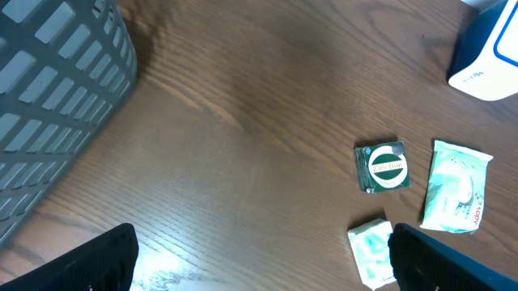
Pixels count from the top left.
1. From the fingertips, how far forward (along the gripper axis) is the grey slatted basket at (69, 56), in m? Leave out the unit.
0.111
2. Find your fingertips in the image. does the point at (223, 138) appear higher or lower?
higher
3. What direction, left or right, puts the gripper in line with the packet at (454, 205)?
right
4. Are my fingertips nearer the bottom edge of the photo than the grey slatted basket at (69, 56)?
yes
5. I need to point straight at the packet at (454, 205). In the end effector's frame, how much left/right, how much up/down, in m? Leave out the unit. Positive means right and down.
[0.262, 0.155]
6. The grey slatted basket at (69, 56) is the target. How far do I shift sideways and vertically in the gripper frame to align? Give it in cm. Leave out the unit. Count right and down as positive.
[-12.7, -5.0]
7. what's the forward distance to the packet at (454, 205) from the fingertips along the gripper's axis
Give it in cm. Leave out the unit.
21.1
